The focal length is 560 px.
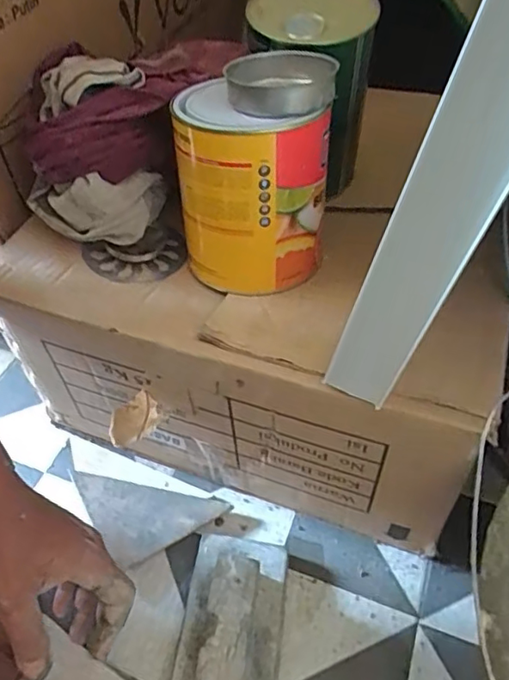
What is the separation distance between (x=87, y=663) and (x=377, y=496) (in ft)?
0.88

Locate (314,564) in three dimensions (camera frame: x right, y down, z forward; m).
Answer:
(0.053, 0.199, 0.503)

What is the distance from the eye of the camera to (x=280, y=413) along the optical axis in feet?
1.31

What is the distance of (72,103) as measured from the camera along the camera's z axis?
1.284 feet

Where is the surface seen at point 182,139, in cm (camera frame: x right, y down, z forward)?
(-4.9, -13.5, 38.0)

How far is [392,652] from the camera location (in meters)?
0.45

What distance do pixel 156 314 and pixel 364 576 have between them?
0.29 m

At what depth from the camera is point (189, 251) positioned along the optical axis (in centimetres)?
44.4

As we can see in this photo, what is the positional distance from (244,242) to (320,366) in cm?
10.7

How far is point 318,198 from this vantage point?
407 millimetres

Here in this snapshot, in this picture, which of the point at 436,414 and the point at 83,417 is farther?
the point at 83,417

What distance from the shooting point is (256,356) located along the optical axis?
1.244 ft

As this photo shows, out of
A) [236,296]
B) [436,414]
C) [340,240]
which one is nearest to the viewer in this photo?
[436,414]

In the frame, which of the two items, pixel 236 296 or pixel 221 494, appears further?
pixel 221 494

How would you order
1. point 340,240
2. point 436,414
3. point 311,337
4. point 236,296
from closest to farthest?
1. point 436,414
2. point 311,337
3. point 236,296
4. point 340,240

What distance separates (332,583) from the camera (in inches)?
19.40

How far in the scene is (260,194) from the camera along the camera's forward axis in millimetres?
378

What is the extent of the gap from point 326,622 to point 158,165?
0.40m

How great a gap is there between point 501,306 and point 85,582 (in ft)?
1.15

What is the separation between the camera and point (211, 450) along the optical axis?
49.2 cm

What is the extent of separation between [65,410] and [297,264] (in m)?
0.28

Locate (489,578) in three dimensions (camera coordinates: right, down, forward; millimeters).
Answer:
(128, 131, 313)

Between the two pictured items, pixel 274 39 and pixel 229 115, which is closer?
pixel 229 115
